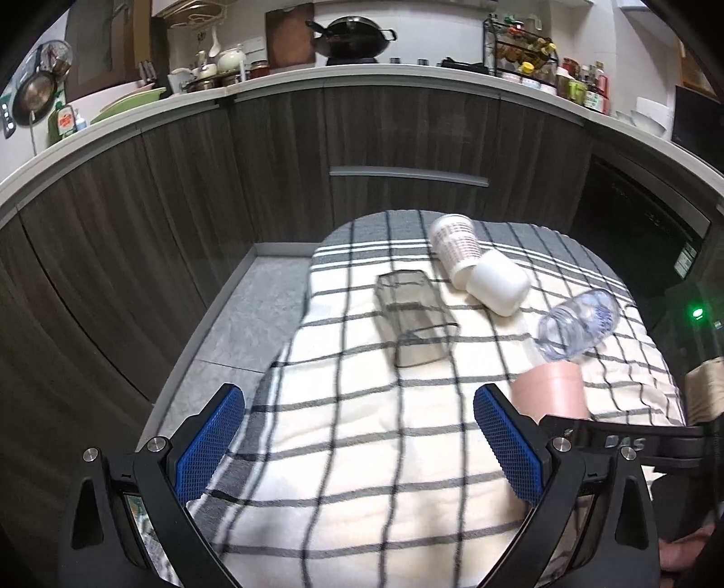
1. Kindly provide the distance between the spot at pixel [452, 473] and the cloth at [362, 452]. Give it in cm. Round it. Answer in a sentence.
distance from the spot at pixel [452, 473] to the cloth at [362, 452] is roughly 8 centimetres
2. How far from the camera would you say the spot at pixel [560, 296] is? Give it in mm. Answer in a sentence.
The distance from the camera to the spot at pixel [560, 296] is 348 millimetres.
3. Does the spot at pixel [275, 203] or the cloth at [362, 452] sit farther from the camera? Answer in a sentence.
Comparing the cloth at [362, 452] and the spot at pixel [275, 203], the more distant object is the spot at pixel [275, 203].
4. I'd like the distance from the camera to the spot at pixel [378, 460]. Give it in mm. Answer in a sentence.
The range from the camera to the spot at pixel [378, 460] is 208 millimetres.
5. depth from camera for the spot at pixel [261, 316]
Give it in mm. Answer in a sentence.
The camera sees the spot at pixel [261, 316] at a depth of 1021 millimetres.
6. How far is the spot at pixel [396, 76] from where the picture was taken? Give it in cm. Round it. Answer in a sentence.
The distance from the camera to the spot at pixel [396, 76] is 66 centimetres.
